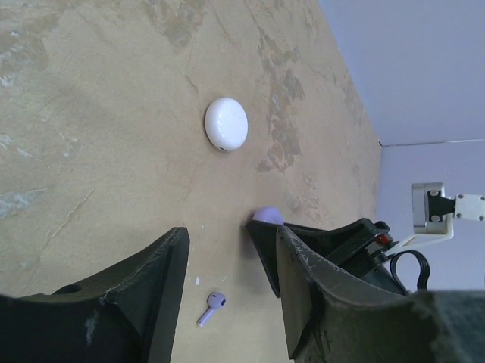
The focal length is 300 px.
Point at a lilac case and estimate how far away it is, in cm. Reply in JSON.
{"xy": [267, 216], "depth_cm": 31.0}
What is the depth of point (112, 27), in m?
0.20
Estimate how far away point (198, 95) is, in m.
0.26
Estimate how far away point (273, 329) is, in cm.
36.7
